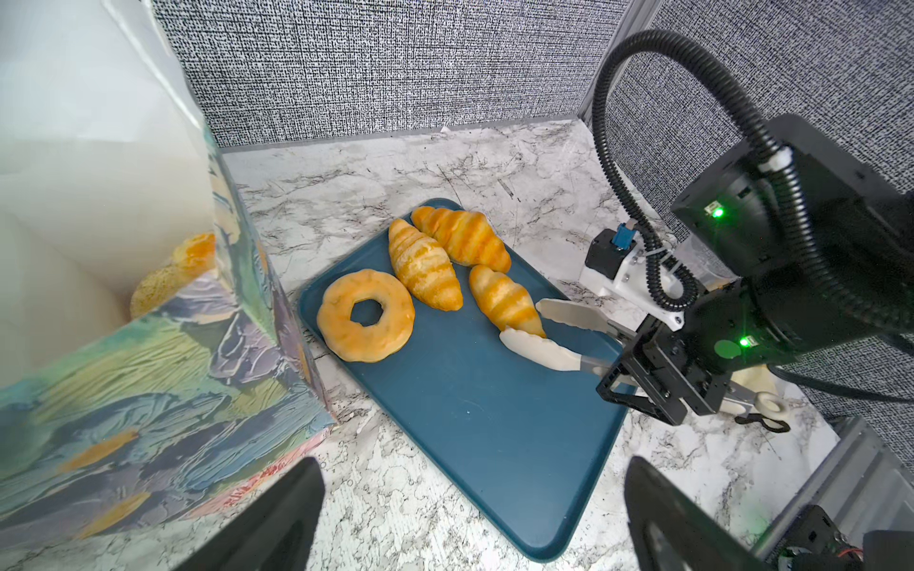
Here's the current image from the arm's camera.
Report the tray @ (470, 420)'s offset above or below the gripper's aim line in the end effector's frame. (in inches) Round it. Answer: 7 in down
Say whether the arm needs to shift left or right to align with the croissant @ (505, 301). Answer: right
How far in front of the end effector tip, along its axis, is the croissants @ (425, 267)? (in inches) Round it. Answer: around 11 in
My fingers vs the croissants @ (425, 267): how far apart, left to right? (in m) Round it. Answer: 0.05 m to the left
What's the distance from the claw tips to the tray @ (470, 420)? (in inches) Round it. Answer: around 11 in
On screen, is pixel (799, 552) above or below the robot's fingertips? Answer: below
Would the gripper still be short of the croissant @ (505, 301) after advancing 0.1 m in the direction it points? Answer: yes
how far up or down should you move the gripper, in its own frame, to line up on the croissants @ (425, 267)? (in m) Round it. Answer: 0.06 m down
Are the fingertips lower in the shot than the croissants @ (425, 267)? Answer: yes
